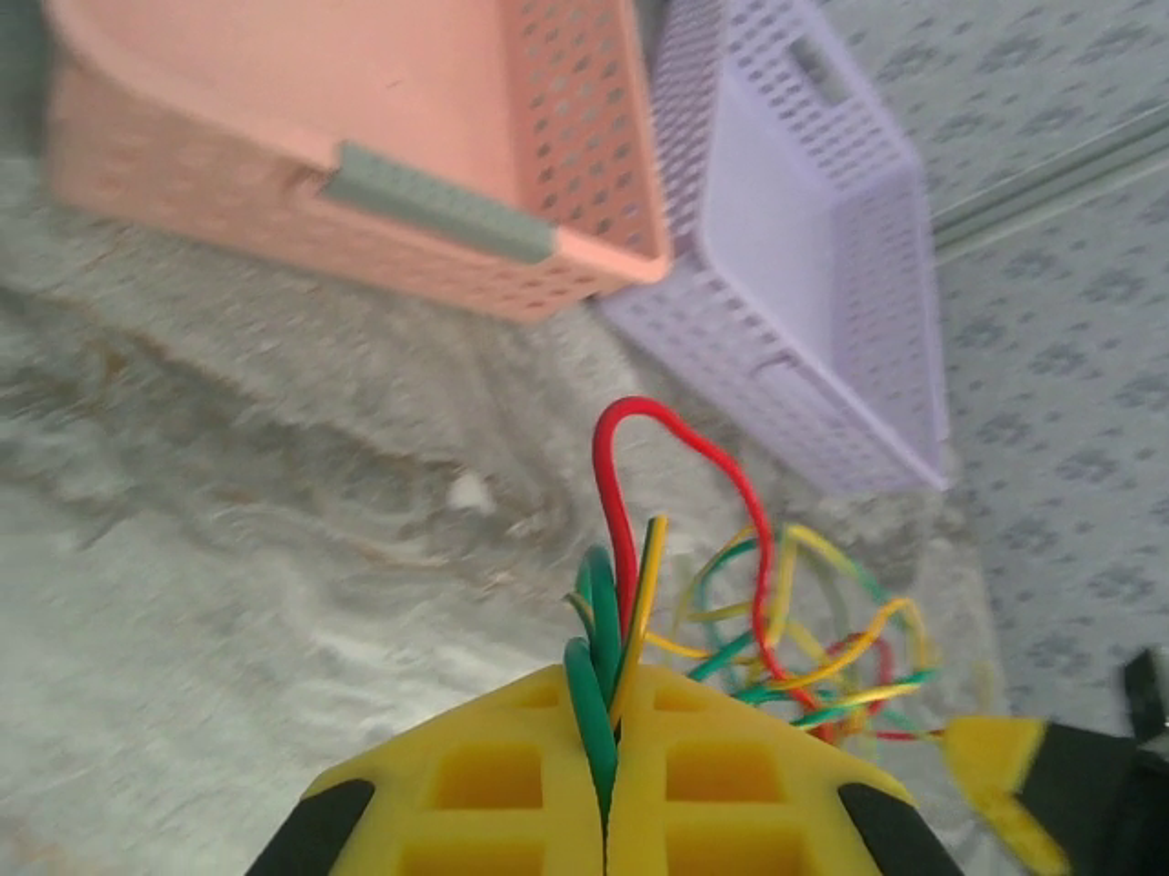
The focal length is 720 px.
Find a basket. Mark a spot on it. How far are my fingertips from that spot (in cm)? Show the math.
Where the fingertips would meet: at (603, 708), depth ~ 9.3 cm
Basket: at (448, 150), depth ~ 33.8 cm
Forward = object depth - fingertip depth = 33.8 - 9.3 = 24.5 cm
Right of the fingertips ~ -7.0 cm
Down from the fingertips ~ -17.2 cm
Total distance = sqrt(forward**2 + right**2 + down**2) = sqrt(24.5**2 + (-7.0)**2 + (-17.2)**2) = 30.7 cm
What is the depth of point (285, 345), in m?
0.26
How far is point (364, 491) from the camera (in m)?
0.26
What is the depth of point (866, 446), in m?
0.42
